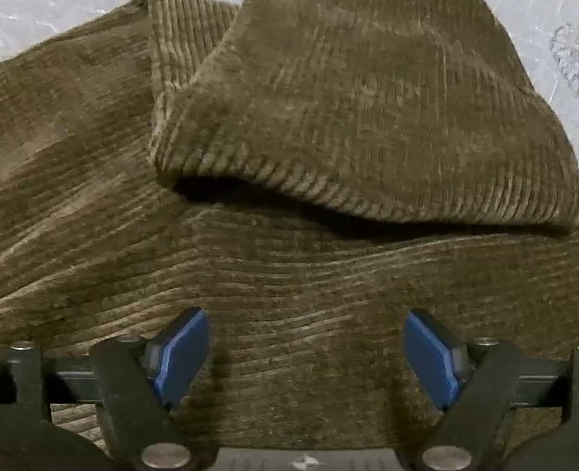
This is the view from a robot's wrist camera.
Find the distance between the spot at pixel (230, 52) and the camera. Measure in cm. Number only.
28.6
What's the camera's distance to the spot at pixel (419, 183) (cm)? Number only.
23.4
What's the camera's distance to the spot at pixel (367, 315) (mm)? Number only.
228
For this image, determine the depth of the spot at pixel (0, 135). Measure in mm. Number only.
277
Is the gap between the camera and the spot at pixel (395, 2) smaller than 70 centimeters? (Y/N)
Y
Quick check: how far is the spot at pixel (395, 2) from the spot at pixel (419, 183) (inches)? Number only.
8.5
